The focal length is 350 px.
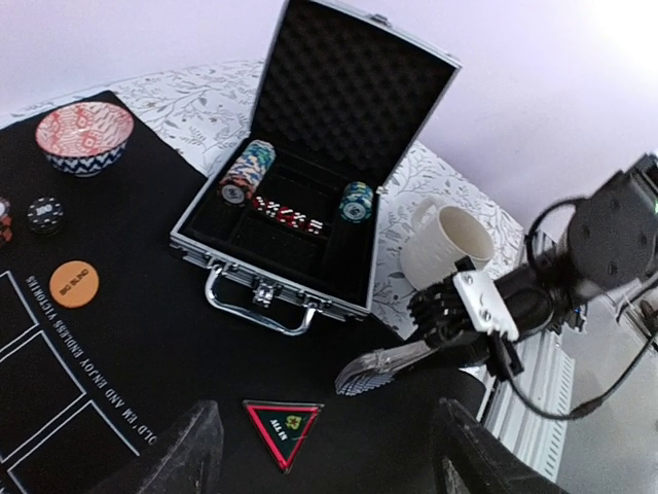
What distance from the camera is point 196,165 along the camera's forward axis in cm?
42.4

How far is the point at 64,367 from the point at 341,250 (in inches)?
12.22

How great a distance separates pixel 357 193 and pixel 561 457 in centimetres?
44.3

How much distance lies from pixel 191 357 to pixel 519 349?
418 millimetres

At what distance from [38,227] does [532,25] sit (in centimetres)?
85.1

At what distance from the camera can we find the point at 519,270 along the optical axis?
0.246 m

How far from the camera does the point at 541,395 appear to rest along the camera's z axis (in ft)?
1.245

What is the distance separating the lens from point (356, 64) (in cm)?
36.5

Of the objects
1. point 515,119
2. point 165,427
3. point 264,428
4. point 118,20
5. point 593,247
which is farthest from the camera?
point 515,119

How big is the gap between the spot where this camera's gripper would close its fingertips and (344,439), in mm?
210

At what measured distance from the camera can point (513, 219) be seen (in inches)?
26.95

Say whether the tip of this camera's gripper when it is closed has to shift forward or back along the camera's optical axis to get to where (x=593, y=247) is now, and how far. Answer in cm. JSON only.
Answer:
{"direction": "forward", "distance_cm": 6.4}

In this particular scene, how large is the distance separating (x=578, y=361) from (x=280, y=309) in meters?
0.500

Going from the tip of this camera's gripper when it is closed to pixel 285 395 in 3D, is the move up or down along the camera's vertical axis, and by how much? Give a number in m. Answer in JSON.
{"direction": "down", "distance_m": 0.078}

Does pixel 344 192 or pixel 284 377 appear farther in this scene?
pixel 344 192

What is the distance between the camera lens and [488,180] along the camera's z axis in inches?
28.87

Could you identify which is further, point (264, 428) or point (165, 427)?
point (264, 428)

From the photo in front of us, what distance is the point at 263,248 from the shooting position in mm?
367

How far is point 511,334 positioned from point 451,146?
0.626 m

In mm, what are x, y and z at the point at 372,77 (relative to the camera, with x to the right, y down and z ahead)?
(54, -190, 371)

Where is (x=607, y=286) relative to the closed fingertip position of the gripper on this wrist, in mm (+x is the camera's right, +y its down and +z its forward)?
(155, -28, 56)

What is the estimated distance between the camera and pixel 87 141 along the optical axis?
1.174ft

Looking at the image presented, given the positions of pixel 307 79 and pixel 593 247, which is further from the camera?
pixel 307 79

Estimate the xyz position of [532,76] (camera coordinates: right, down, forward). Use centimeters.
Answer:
(42.1, -33.9, 57.6)

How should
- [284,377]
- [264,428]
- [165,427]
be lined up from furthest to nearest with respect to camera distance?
[284,377]
[264,428]
[165,427]

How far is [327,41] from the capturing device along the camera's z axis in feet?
1.146

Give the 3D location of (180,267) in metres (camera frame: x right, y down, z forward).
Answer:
(-0.141, 0.023, 0.320)
